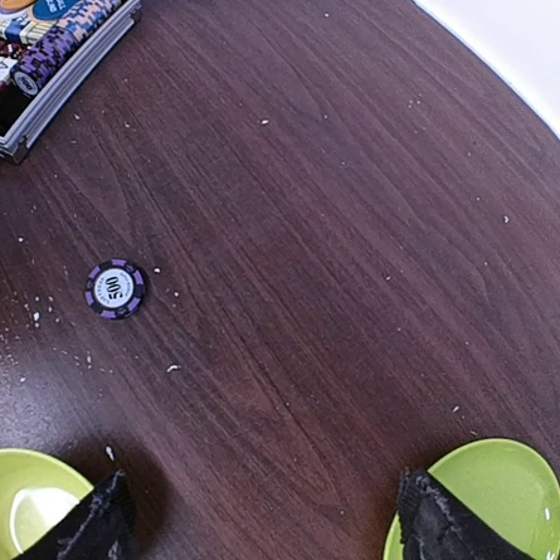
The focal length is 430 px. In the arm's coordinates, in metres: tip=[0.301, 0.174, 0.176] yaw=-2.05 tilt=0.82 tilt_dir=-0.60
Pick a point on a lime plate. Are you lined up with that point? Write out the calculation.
Lime plate: at (505, 482)
Going straight down, the gripper lands at: (235, 462)
Error right in the image ≈ 0.191 m
Error up in the image ≈ -0.034 m
Image right, in the arm's axes = (cos(yaw), sin(yaw)) = (cos(-2.05), sin(-2.05)) = (-0.461, -0.887)
Image up, in the arm's axes = (-sin(yaw), cos(yaw)) = (0.887, -0.461)
Move = error right × image right + error up × image up = 0.191 × (-0.461, -0.887) + (-0.034) × (0.887, -0.461) = (-0.118, -0.154) m
Target = tip + move = (0.301, 0.174) + (-0.118, -0.154) = (0.183, 0.020) m
Distance to move = √((-0.118)² + (-0.154)²) = 0.194 m
Lined up (within 0.02 m)? 0.194 ≥ 0.02, so no
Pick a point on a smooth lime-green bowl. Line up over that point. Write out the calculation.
Smooth lime-green bowl: at (10, 495)
Going straight down, the gripper lands at: (235, 462)
Error right in the image ≈ -0.142 m
Error up in the image ≈ -0.031 m
Image right, in the arm's axes = (cos(yaw), sin(yaw)) = (cos(-2.05), sin(-2.05)) = (-0.461, -0.887)
Image up, in the arm's axes = (-sin(yaw), cos(yaw)) = (0.887, -0.461)
Move = error right × image right + error up × image up = -0.142 × (-0.461, -0.887) + (-0.031) × (0.887, -0.461) = (0.038, 0.140) m
Target = tip + move = (0.301, 0.174) + (0.038, 0.140) = (0.339, 0.314) m
Distance to move = √(0.038² + 0.140²) = 0.145 m
Already lined up (within 0.02 m)? 0.145 ≥ 0.02, so no
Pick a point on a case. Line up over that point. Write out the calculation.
Case: at (13, 140)
Going straight down, the gripper lands at: (235, 462)
Error right in the image ≈ -0.176 m
Error up in the image ≈ 0.217 m
Image right, in the arm's axes = (cos(yaw), sin(yaw)) = (cos(-2.05), sin(-2.05)) = (-0.461, -0.887)
Image up, in the arm's axes = (-sin(yaw), cos(yaw)) = (0.887, -0.461)
Move = error right × image right + error up × image up = -0.176 × (-0.461, -0.887) + 0.217 × (0.887, -0.461) = (0.274, 0.056) m
Target = tip + move = (0.301, 0.174) + (0.274, 0.056) = (0.575, 0.230) m
Distance to move = √(0.274² + 0.056²) = 0.280 m
Already lined up (within 0.02 m)? 0.280 ≥ 0.02, so no
